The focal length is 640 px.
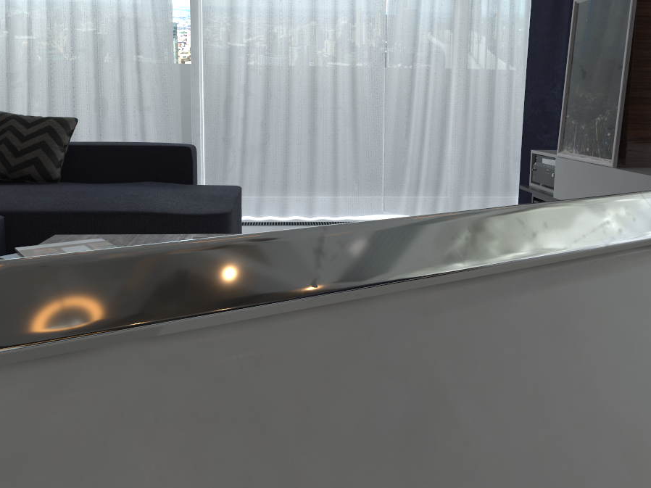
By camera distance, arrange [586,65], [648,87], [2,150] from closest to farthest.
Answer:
[648,87], [586,65], [2,150]

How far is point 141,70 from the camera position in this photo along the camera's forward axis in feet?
12.5

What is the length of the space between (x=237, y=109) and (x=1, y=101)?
142 centimetres

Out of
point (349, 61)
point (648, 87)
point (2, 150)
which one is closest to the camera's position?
point (648, 87)

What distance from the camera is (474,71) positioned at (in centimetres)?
396

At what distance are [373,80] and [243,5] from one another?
2.98ft

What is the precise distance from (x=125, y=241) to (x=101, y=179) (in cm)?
167

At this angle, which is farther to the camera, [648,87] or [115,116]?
[115,116]

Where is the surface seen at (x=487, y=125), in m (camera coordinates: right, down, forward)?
(1.02, -0.74, 3.97)

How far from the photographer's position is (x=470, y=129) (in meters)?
4.02

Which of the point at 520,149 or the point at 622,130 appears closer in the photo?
the point at 622,130

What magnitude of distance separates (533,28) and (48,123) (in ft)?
9.42

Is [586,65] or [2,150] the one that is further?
[2,150]

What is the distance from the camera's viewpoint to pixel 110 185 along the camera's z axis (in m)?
3.10

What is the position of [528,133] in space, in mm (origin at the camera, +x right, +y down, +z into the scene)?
(1298, -703, 4027)

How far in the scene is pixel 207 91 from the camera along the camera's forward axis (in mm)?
3841

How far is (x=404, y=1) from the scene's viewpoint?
3842 millimetres

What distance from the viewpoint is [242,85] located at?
3.86m

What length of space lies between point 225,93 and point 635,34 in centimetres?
234

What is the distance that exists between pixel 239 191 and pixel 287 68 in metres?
1.07

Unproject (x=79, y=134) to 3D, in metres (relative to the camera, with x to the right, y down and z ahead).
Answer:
(-1.50, -0.67, 3.90)

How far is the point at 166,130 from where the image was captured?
3.93 m

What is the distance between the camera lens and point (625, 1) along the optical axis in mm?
2312
